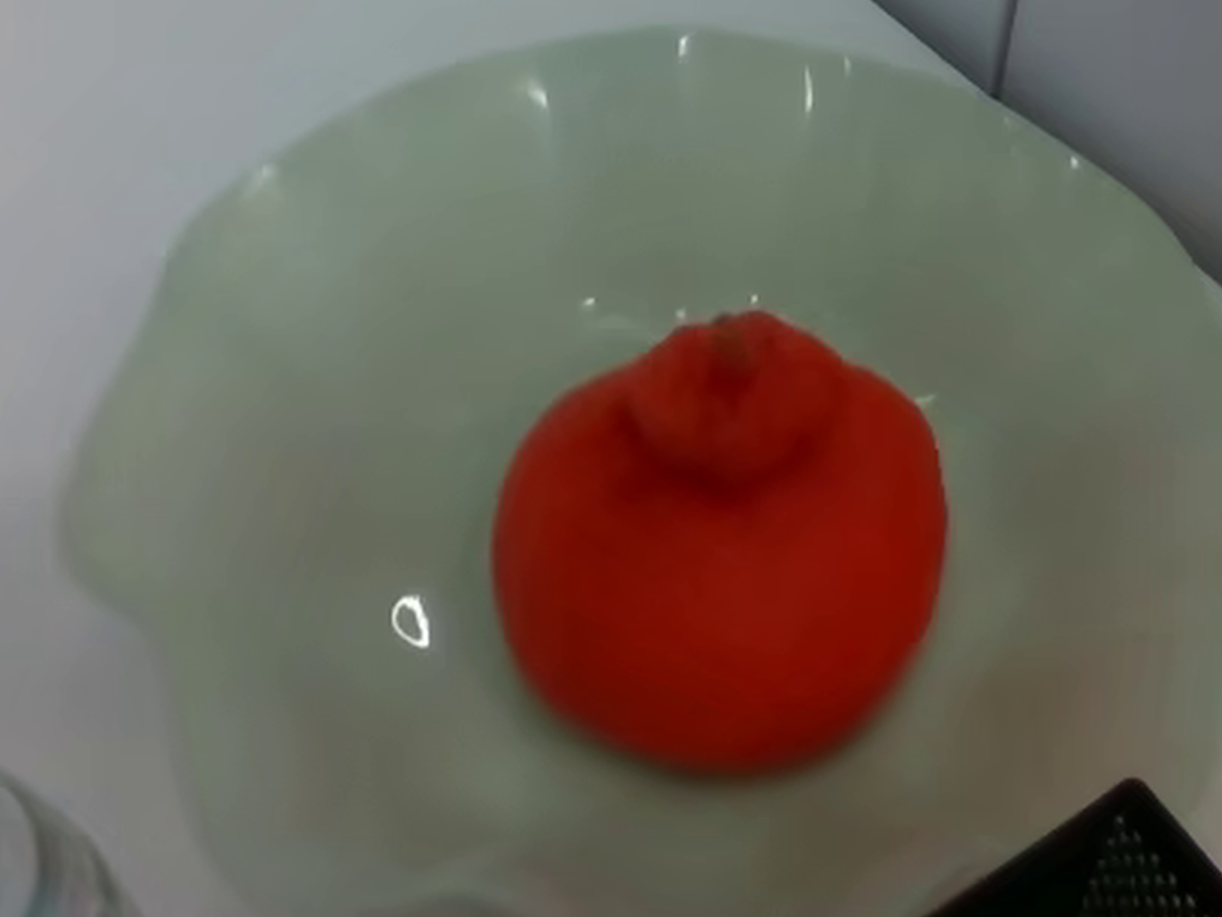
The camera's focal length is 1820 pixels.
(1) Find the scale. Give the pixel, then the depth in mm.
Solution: can't see any scale
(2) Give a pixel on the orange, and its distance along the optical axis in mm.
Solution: <722, 541>, 318 millimeters
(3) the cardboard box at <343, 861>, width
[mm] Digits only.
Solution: not in frame
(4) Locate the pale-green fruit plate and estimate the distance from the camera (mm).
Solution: <324, 300>, 374 millimeters
